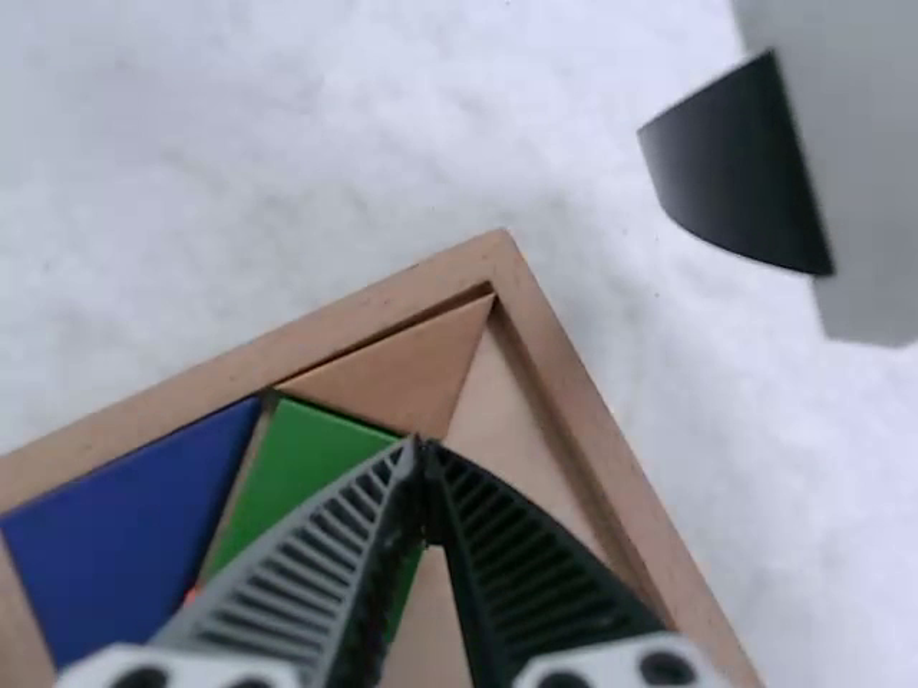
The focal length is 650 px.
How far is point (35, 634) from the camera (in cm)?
11.5
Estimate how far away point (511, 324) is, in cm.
14.1
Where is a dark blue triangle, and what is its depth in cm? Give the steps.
Location: (106, 548)
Edge pixels: (121, 457), (184, 592)
Size in pixels = sqrt((184 - 121)^2 + (592 - 457)^2) = 149 px
True size ≈ 2.8 cm
Depth = focal length * true size / size in pixels = 650 * 2.8 / 149 = 12.2 cm
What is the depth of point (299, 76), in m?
0.160
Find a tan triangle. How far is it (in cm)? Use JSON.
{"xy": [399, 383], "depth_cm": 13.2}
